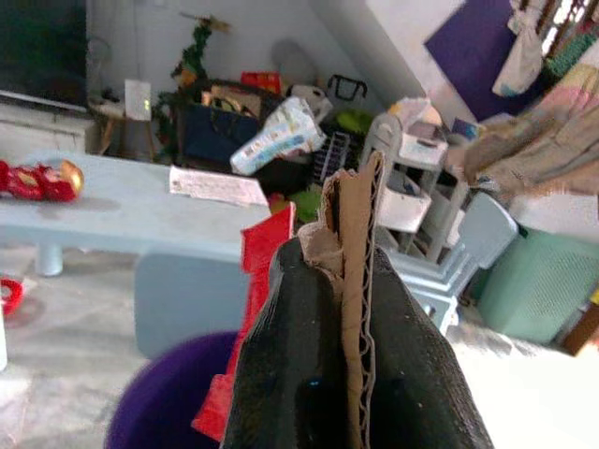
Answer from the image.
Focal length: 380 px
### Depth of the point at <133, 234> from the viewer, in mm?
901mm.

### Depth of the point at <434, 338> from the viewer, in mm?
64mm.

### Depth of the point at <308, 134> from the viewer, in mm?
1600mm.

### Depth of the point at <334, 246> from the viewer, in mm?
82mm.

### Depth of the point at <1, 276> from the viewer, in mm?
1268mm.

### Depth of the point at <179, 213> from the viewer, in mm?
1037mm.

